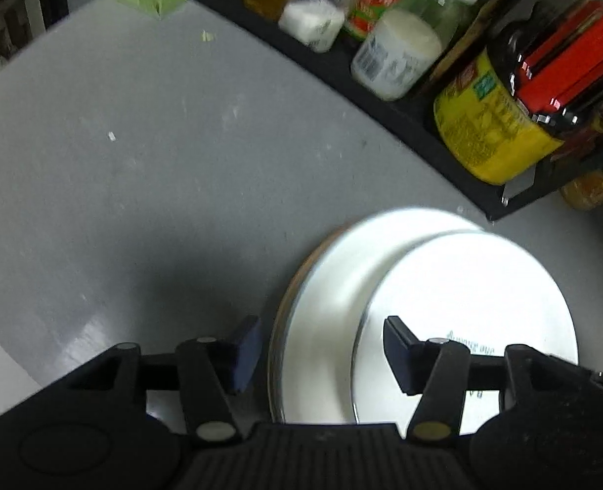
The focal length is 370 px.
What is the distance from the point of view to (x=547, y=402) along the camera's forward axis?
5.9 cm

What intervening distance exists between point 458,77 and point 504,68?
0.181 ft

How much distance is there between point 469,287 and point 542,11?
0.684 ft

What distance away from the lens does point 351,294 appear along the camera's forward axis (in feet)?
0.595

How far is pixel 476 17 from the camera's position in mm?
221

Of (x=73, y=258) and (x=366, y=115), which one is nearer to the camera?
(x=73, y=258)

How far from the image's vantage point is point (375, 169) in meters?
0.291

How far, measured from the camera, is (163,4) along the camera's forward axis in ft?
0.842

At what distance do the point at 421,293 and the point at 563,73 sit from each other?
0.176 meters

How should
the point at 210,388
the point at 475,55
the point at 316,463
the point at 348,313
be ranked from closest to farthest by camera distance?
the point at 316,463 → the point at 210,388 → the point at 348,313 → the point at 475,55

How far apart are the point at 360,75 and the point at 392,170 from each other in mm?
88

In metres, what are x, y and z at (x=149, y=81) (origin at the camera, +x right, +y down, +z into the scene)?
(-0.122, -0.127, 0.250)

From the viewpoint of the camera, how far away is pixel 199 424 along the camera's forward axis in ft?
0.208

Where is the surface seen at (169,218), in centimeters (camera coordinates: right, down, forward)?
(-8.7, -1.7, 23.0)

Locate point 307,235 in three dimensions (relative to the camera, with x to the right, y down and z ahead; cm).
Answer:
(0.4, -0.7, 25.7)

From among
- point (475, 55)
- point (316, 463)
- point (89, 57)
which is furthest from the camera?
point (475, 55)

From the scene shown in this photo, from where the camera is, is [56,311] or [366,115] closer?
[56,311]

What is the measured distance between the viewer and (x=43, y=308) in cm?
18.9

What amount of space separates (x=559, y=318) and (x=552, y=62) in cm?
17.2

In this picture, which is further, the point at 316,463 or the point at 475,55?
the point at 475,55

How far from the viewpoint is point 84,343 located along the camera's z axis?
0.193 meters

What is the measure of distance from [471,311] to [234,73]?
250mm

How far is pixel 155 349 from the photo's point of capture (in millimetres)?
206
